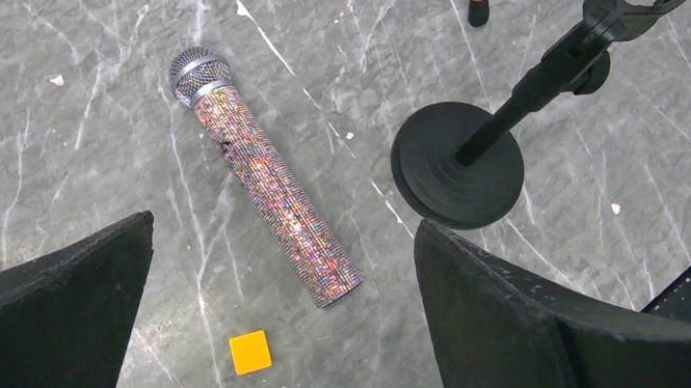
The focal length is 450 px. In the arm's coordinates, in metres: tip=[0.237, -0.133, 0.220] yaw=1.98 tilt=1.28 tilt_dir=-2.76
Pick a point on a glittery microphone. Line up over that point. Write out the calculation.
Glittery microphone: pixel (203, 88)
Spot straight below the gripper: (269, 297)
Error right in the picture ≈ -0.058 m
Error up in the picture ≈ 0.152 m
Picture right, in the arm's axes = (cos(yaw), sin(yaw)) = (cos(1.98), sin(1.98)) = (-0.398, 0.917)
Picture up, in the arm's axes = (-sin(yaw), cos(yaw)) = (-0.917, -0.398)
Move = error right * picture right + error up * picture up = -0.058 * (-0.398, 0.917) + 0.152 * (-0.917, -0.398) = (-0.116, -0.114) m
Target = tip + move = (0.237, -0.133) + (-0.116, -0.114) = (0.121, -0.247) m
Distance to move = sqrt((-0.116)^2 + (-0.114)^2) = 0.163 m
Lined up before moving (within 0.02 m)? 0.163 >= 0.02, so no
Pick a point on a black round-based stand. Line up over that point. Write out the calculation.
Black round-based stand: pixel (462, 195)
Spot straight below the gripper: (269, 297)
Error right in the picture ≈ 0.154 m
Error up in the picture ≈ 0.081 m
Picture right, in the arm's axes = (cos(yaw), sin(yaw)) = (cos(1.98), sin(1.98)) = (-0.398, 0.917)
Picture up, in the arm's axes = (-sin(yaw), cos(yaw)) = (-0.917, -0.398)
Move = error right * picture right + error up * picture up = 0.154 * (-0.398, 0.917) + 0.081 * (-0.917, -0.398) = (-0.136, 0.109) m
Target = tip + move = (0.237, -0.133) + (-0.136, 0.109) = (0.101, -0.024) m
Distance to move = sqrt((-0.136)^2 + 0.109^2) = 0.174 m
Lined up before moving (within 0.02 m)? 0.174 >= 0.02, so no
